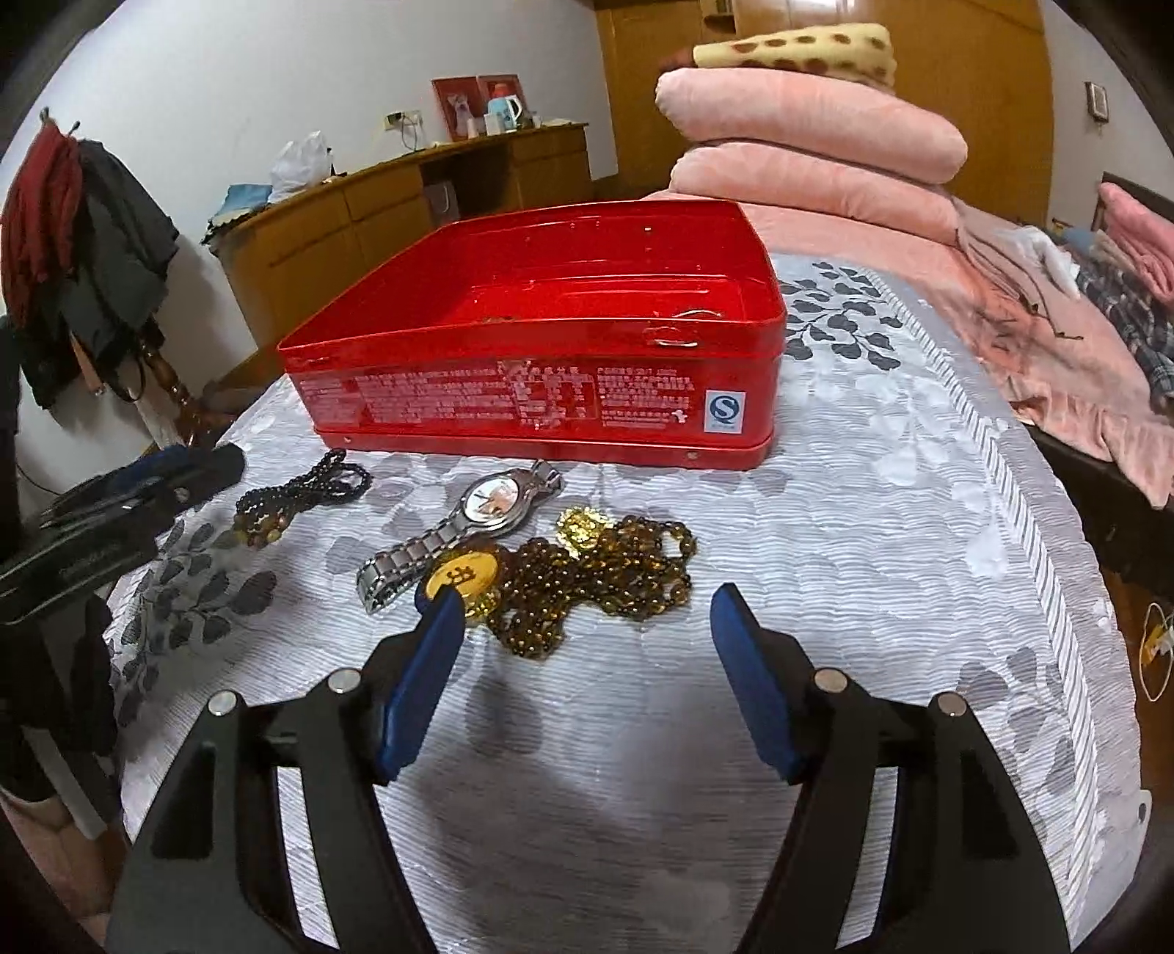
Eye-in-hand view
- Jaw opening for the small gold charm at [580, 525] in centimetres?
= 1.8
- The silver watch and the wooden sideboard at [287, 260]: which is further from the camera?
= wooden sideboard
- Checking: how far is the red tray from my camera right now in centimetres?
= 14.8
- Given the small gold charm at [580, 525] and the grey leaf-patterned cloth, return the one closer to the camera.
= grey leaf-patterned cloth
